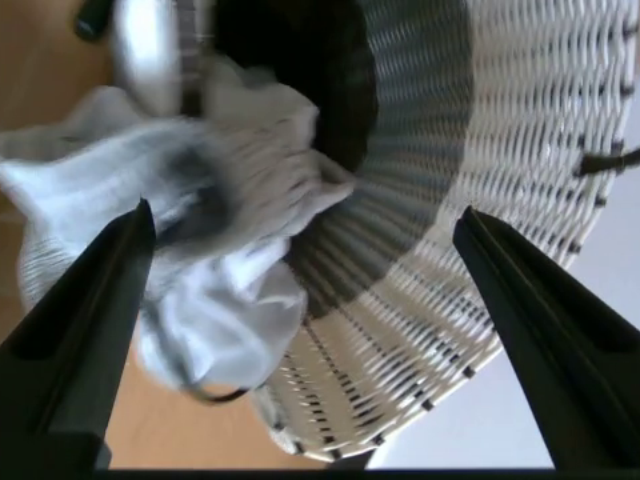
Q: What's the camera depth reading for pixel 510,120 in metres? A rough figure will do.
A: From the lens, pixel 510,120 is about 0.39 m away.
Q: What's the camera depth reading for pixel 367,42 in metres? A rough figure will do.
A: From the lens, pixel 367,42 is about 0.49 m away.
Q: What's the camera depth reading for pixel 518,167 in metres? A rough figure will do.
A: From the lens, pixel 518,167 is about 0.39 m away.
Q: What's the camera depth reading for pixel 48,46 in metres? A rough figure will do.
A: From the lens, pixel 48,46 is about 0.51 m away.
